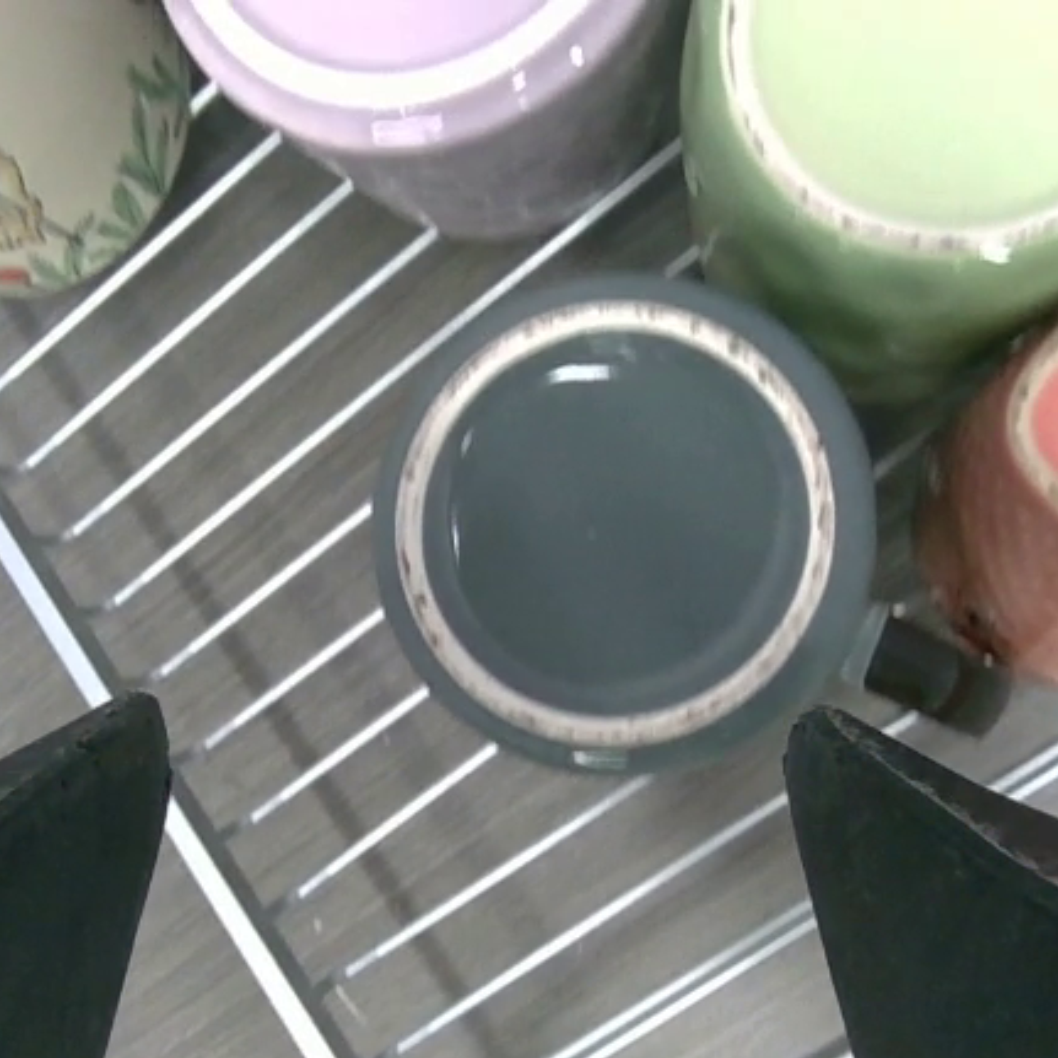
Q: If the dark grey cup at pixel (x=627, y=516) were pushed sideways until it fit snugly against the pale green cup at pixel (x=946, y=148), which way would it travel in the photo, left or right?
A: right
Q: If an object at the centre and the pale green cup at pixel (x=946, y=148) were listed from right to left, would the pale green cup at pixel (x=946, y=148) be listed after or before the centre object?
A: before
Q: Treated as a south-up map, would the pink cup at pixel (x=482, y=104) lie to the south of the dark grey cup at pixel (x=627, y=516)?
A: yes
